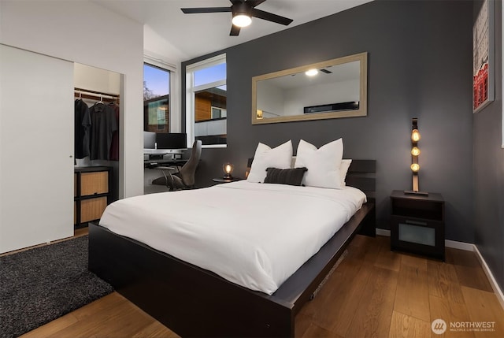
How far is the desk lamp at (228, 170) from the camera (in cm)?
400.0
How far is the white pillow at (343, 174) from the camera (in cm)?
284.8
